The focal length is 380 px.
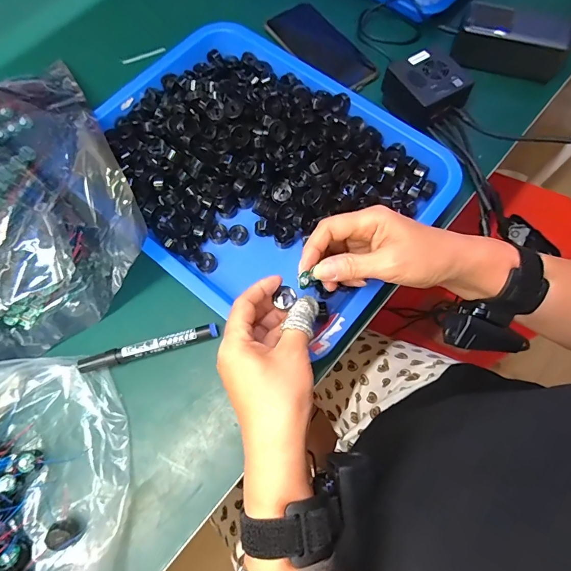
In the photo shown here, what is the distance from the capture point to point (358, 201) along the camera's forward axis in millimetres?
399

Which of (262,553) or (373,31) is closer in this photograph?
(262,553)

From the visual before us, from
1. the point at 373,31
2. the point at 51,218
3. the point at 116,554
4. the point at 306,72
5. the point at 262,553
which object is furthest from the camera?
the point at 373,31

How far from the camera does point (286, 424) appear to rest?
24.7 centimetres

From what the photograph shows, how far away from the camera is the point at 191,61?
49.0 centimetres

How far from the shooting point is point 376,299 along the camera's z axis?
366 millimetres

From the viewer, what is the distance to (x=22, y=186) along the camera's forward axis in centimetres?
42.0

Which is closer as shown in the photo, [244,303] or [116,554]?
[244,303]

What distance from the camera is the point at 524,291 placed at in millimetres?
309

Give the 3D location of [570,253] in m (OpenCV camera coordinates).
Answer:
(0.500, -0.056, 0.660)

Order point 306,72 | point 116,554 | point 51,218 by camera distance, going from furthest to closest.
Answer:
point 306,72 > point 51,218 > point 116,554

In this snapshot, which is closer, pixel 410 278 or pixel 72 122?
pixel 410 278

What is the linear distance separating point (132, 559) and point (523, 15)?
69.9 cm

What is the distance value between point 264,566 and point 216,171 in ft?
1.13

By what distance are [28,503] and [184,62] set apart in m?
0.51

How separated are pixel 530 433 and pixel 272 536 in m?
0.19

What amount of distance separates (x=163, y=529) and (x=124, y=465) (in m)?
0.07

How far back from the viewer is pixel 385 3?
52.7 cm

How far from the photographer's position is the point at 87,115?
1.426 ft

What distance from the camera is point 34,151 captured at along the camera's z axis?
0.43 metres

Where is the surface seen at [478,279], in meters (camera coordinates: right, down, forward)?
(0.160, -0.004, 0.312)

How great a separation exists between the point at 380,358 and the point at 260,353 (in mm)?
330

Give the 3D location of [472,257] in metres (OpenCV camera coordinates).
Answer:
(0.151, -0.022, 0.304)
